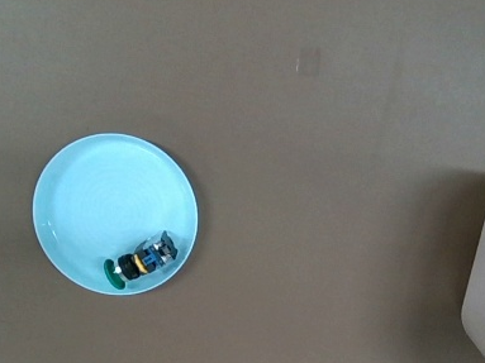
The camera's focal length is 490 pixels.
Splitting the image down the middle and listing items per half, on which half's list, left or right, does the switch appear?
left
Which side edge, right or left, would the plate at column 99, row 192 leave the frame through if it took the longest horizontal path out?
right
